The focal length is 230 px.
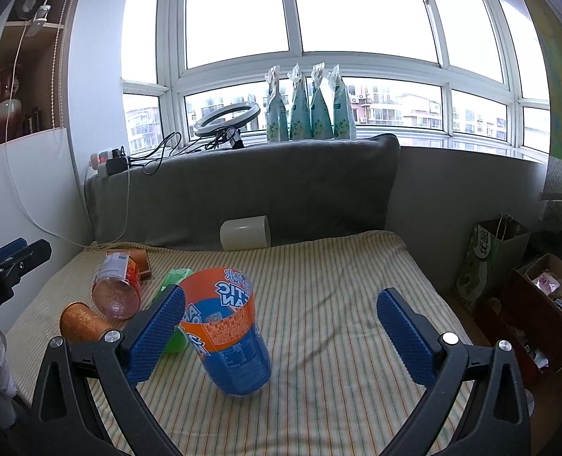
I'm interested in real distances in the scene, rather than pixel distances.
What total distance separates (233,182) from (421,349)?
18.39 inches

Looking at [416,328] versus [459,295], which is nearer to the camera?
[416,328]

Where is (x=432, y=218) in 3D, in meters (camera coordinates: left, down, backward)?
(-0.375, -0.023, -0.487)

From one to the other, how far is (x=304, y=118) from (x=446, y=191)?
0.42 metres

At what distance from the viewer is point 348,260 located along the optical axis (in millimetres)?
385

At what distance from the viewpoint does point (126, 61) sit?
2.280 ft

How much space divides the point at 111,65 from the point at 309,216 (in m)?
0.96

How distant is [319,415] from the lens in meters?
0.16

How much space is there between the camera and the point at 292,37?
923mm

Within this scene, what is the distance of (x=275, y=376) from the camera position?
21.1 centimetres

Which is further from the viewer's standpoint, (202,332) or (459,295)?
(459,295)

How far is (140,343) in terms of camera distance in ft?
0.21

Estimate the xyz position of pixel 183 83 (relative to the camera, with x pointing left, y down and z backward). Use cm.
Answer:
(55.1, -81.2, -103.9)

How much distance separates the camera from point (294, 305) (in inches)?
12.45

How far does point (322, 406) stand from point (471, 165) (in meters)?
0.60

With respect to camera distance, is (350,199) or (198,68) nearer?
(350,199)

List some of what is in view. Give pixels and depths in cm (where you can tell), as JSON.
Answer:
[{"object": "Arctic Ocean cup", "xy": [229, 327], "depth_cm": 14.6}, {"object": "box", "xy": [538, 312]}, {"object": "paper bag", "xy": [485, 263]}]

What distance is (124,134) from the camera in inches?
28.65
